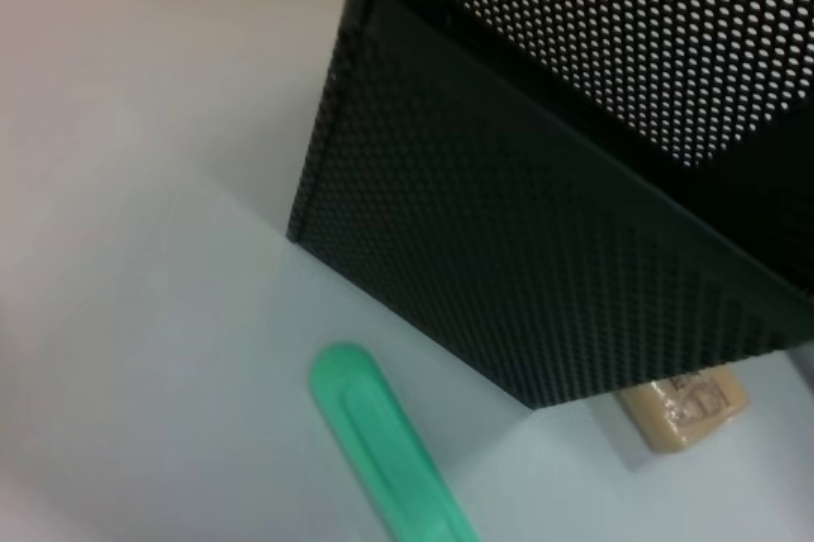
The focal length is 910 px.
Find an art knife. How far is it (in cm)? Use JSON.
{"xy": [419, 512], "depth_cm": 20.1}
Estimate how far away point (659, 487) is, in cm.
21.9
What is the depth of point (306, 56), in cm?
22.8
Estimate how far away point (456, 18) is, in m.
0.227
